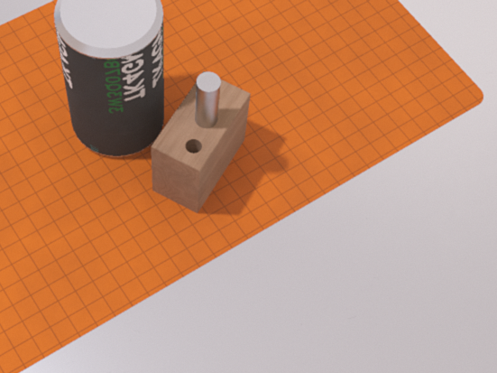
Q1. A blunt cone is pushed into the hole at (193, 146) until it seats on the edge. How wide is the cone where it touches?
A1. 1.1 cm

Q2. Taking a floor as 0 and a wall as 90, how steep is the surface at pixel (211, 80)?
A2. 0°

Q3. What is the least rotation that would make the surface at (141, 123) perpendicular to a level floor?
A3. 0°

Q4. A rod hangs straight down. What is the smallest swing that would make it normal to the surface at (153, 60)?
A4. 90°

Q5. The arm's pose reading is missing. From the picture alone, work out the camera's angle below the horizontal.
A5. 61°

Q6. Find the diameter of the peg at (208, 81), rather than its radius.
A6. 1.5 cm

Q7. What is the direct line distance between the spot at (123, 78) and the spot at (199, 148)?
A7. 7.0 cm

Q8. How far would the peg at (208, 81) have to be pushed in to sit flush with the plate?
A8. 4.1 cm

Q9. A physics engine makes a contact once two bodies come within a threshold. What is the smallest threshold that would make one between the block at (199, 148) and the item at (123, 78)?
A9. 1.7 cm

